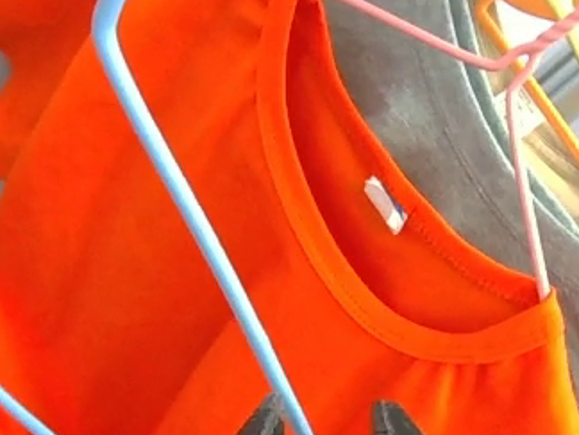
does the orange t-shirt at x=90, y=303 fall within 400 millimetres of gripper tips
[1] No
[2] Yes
2
